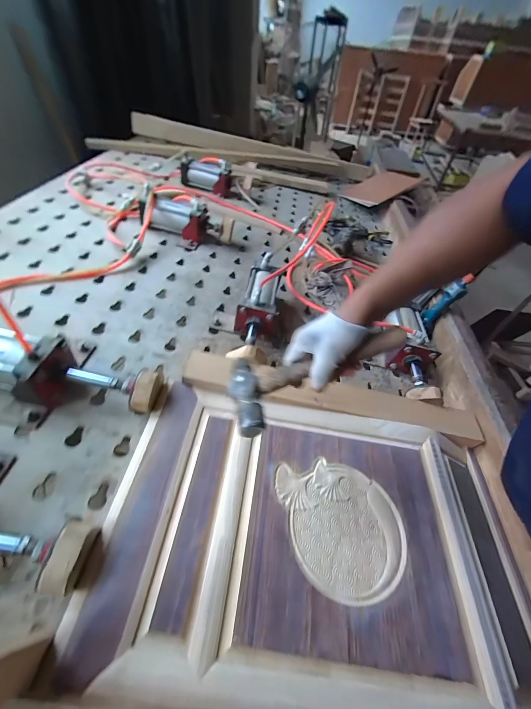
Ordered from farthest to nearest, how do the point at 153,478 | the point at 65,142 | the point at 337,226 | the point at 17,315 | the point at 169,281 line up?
1. the point at 65,142
2. the point at 337,226
3. the point at 169,281
4. the point at 17,315
5. the point at 153,478

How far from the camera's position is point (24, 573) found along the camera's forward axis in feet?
1.312

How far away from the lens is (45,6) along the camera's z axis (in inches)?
43.66

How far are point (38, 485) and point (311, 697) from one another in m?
0.489

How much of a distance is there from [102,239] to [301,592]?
3.476 ft

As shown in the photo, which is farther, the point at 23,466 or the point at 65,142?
the point at 65,142

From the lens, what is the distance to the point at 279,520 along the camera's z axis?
451 mm

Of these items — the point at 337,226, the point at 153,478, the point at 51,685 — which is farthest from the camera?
the point at 337,226

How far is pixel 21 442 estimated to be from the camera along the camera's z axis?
497 millimetres

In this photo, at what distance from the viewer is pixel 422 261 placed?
1.125ft

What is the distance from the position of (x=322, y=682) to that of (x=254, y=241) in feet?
3.786

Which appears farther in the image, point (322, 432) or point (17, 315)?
point (17, 315)

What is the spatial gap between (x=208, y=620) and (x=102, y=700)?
0.124 meters

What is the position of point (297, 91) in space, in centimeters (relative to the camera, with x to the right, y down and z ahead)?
(21.8, -180.4, 192.4)

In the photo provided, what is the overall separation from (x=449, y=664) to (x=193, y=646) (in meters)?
0.333

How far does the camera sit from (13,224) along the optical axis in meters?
0.872

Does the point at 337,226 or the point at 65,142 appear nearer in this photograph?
the point at 337,226

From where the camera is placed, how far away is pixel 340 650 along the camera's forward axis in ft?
1.189

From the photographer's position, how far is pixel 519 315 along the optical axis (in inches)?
61.13

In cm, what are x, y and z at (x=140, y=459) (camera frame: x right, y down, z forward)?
(-21.5, 18.1, 48.1)

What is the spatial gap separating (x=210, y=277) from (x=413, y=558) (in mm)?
853

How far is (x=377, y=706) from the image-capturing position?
1.099 ft

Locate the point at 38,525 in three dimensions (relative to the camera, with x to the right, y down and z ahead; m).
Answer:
(-0.349, 0.261, 0.430)
